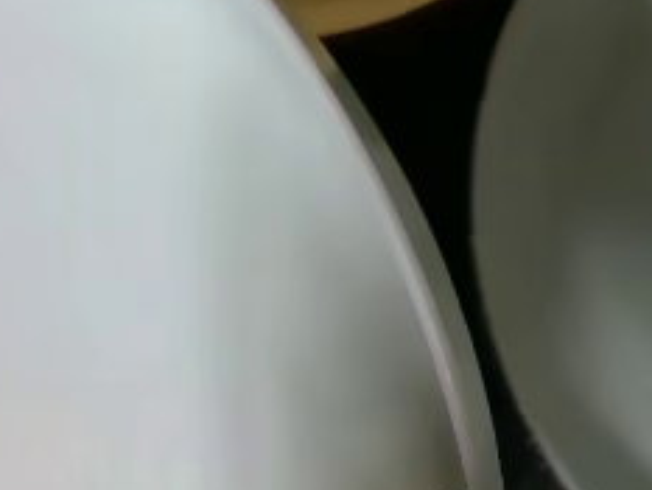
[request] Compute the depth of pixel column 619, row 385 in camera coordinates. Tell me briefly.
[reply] Depth: 180mm.
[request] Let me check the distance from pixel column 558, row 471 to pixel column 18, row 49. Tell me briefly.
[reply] About 118mm.
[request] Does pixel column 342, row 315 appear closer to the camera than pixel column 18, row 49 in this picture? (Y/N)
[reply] Y.
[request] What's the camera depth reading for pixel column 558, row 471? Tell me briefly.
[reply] Somewhere near 172mm.
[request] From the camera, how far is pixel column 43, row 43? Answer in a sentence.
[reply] That's 132mm.
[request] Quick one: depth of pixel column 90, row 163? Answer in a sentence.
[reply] Its depth is about 132mm.
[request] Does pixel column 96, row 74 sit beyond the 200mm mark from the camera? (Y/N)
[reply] N.
